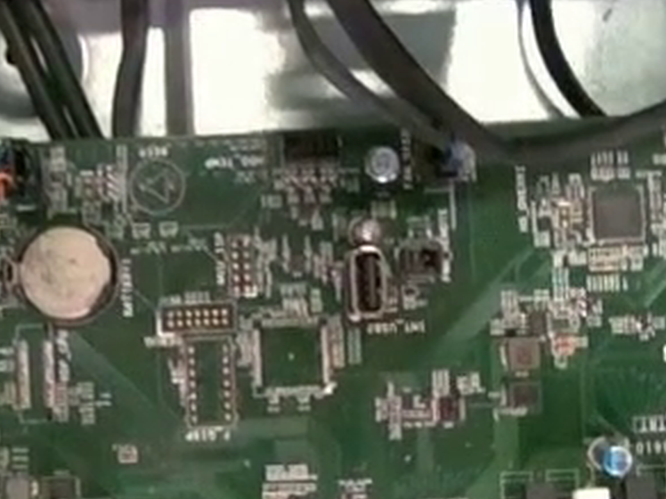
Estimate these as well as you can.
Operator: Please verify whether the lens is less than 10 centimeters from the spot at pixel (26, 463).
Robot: no
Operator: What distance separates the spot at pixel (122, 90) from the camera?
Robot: Roughly 21.6 centimeters from the viewpoint.
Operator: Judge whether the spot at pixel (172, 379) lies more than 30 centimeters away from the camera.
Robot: no
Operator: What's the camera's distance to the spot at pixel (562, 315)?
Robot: The spot at pixel (562, 315) sits about 20.6 centimeters away.
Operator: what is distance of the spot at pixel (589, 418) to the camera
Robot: It's roughly 20.4 centimeters from the lens.
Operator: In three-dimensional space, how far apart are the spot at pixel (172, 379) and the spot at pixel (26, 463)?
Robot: Around 3.8 centimeters.
